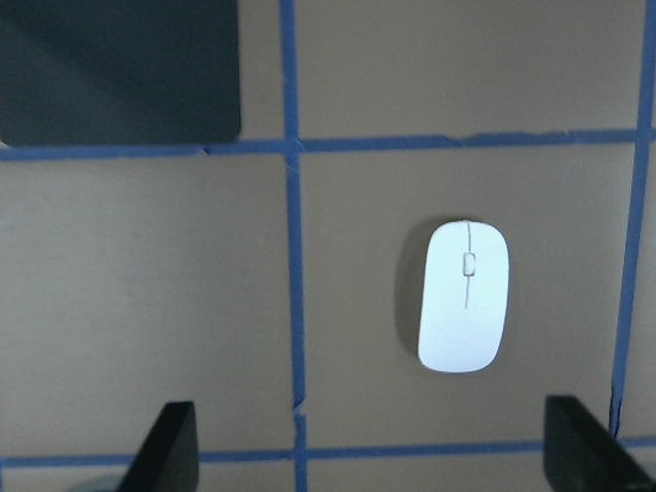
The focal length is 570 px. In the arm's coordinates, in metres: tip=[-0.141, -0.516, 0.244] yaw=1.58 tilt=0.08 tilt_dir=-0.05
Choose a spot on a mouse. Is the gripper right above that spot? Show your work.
Mouse: pixel (465, 276)
Spot straight below the gripper: (344, 228)
Gap right in the image ~ 0.083 m
Gap up in the image ~ -0.031 m
Image right, in the arm's axes = (cos(yaw), sin(yaw)) = (cos(1.58), sin(1.58)) = (-0.009, 1.000)
Image up, in the arm's axes = (-sin(yaw), cos(yaw)) = (-1.000, -0.009)
Move = gap right * image right + gap up * image up = 0.083 * (-0.009, 1.000) + (-0.031) * (-1.000, -0.009) = (0.030, 0.083) m
Goal = tip + move = (-0.141, -0.516) + (0.030, 0.083) = (-0.111, -0.433) m
Distance to move = sqrt(0.030**2 + 0.083**2) = 0.088 m
Lined up (within 0.02 m)? 0.088 >= 0.02, so no
